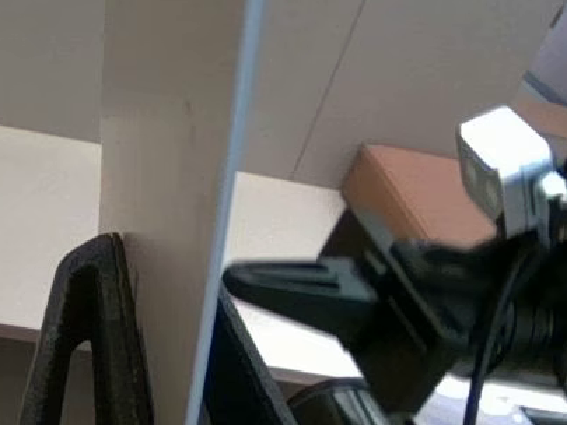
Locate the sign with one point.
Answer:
[231,141]

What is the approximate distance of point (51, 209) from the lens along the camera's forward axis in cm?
109.4

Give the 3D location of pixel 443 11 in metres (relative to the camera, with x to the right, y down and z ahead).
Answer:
(0.194, -0.259, 1.311)

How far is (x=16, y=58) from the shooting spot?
1.188 m

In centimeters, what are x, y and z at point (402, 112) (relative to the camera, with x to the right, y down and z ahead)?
(15.3, -13.7, 137.0)

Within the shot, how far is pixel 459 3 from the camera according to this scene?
4.298 feet

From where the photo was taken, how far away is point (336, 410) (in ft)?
1.584

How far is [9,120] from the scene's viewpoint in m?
1.224

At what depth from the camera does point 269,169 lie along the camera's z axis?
136.6cm

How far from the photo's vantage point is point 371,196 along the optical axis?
131.1 centimetres

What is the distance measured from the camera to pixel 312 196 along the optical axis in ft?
4.469
